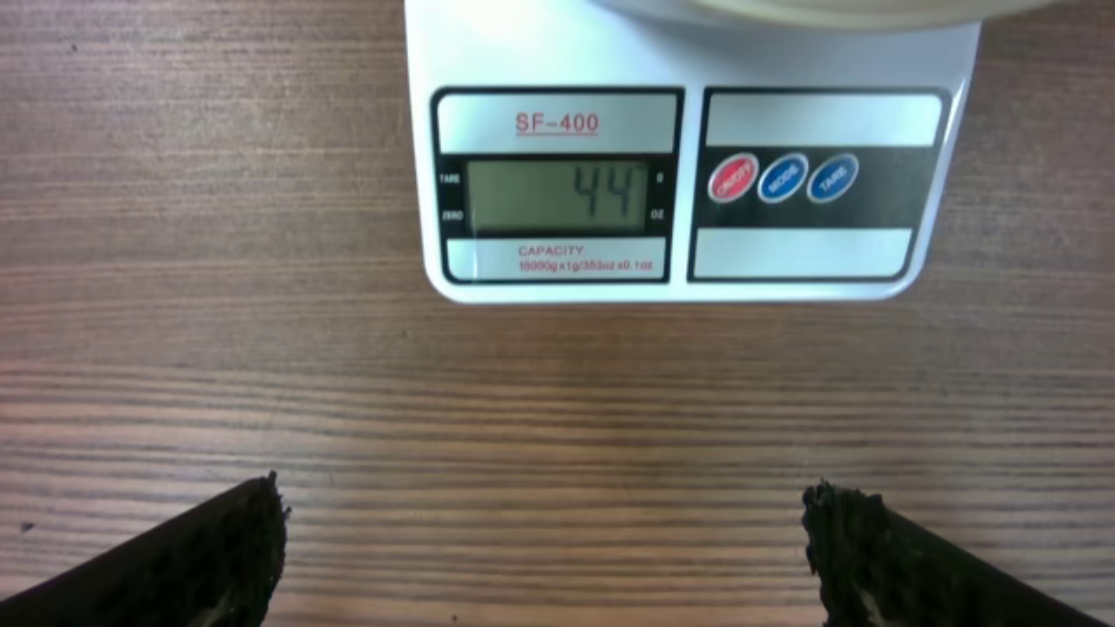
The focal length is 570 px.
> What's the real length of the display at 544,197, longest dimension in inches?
2.0
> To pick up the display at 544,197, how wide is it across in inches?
0.8
